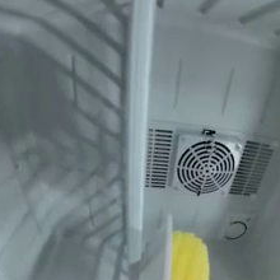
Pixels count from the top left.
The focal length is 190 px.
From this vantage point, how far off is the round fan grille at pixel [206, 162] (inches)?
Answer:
approximately 9.8 in
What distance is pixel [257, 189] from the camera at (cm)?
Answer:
approximately 26.5 cm
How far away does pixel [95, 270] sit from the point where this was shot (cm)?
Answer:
approximately 26.3 cm
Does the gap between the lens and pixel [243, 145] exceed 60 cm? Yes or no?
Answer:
no
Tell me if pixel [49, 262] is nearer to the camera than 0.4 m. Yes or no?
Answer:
yes
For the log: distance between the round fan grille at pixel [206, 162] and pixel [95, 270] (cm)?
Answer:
approximately 24.7 cm
